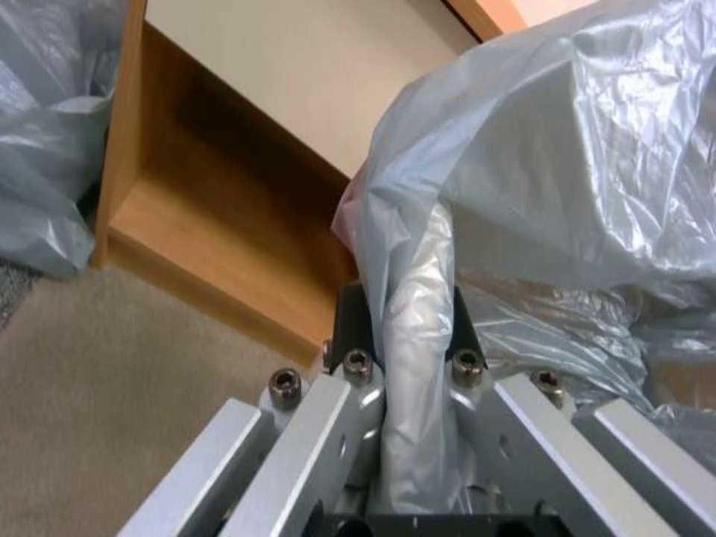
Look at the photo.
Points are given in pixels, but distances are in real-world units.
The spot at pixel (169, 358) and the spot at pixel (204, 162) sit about 22.7 centimetres from each other.
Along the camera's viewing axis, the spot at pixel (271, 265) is 54.1 centimetres out.
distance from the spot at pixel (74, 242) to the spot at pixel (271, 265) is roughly 23.4 centimetres
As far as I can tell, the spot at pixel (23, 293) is 40.0 centimetres from the camera.
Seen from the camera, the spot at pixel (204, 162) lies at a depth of 55.4 centimetres.
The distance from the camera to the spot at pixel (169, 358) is 45.9 centimetres.
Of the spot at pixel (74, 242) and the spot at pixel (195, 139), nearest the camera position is the spot at pixel (74, 242).
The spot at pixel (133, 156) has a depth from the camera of 41.6 centimetres.
